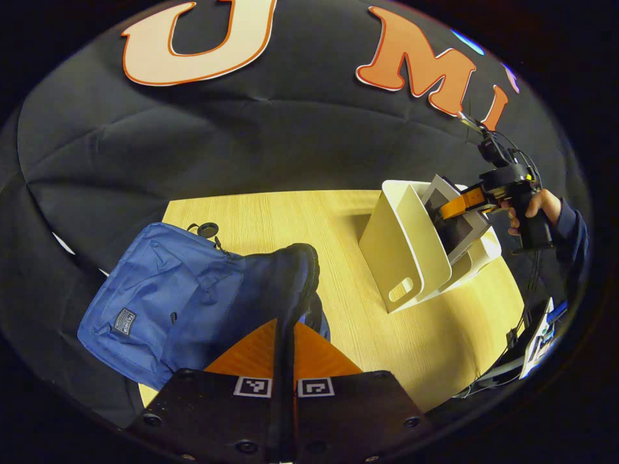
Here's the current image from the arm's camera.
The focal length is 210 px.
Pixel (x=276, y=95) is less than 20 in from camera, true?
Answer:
Yes
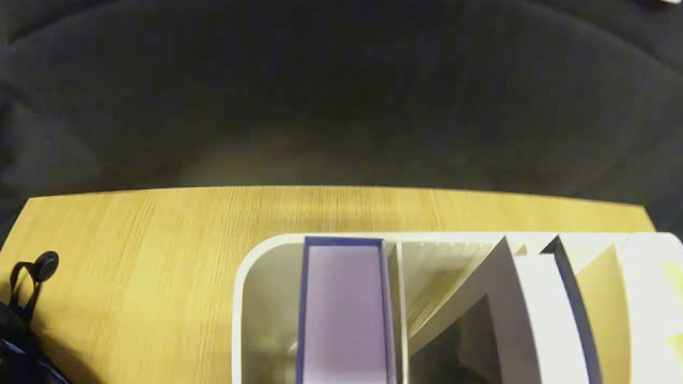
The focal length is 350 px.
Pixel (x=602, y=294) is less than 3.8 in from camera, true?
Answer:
No
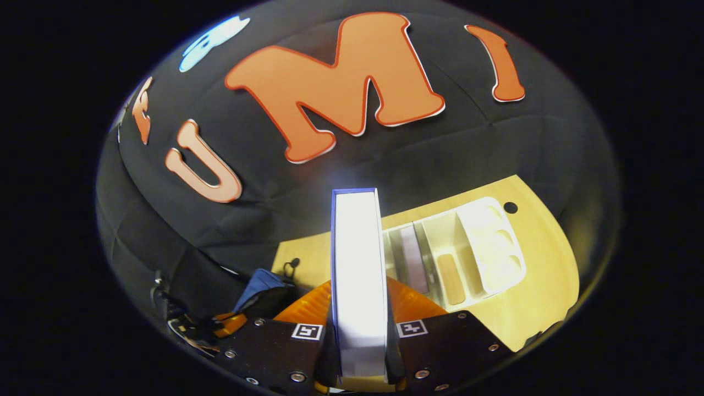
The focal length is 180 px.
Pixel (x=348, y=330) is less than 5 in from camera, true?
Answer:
Yes
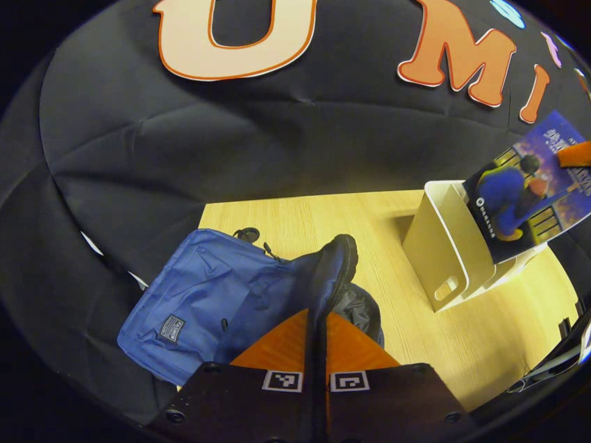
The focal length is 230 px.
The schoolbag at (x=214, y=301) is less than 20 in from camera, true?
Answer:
Yes
